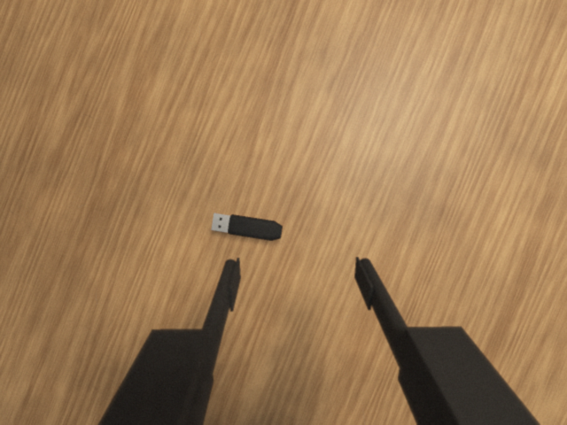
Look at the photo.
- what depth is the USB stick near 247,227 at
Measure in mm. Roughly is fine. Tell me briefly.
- That's 211 millimeters.
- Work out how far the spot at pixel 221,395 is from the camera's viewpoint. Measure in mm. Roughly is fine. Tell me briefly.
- The depth is 219 millimeters.
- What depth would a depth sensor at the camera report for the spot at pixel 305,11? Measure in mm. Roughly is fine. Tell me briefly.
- Depth: 218 millimeters.
